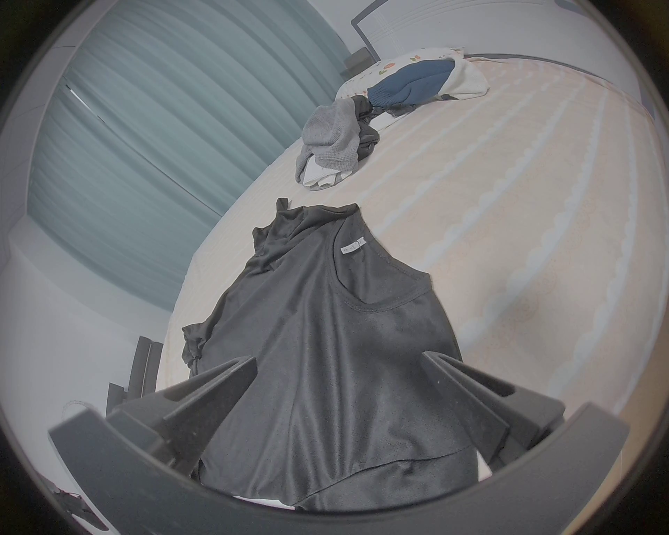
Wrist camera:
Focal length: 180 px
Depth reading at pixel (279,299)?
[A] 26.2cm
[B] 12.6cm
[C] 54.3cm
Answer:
[A] 26.2cm
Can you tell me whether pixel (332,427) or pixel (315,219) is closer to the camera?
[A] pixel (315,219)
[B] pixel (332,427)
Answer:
[B] pixel (332,427)
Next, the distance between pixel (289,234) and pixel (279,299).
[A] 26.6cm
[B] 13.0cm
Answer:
[B] 13.0cm
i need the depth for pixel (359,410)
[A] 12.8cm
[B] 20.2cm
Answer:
[A] 12.8cm
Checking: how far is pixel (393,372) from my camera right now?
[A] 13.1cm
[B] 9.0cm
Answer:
[A] 13.1cm
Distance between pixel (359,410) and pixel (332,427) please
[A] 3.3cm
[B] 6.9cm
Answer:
[A] 3.3cm
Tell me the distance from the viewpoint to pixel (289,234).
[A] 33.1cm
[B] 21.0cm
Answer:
[A] 33.1cm
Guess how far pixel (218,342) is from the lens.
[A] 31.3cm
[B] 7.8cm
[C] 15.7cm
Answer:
[A] 31.3cm
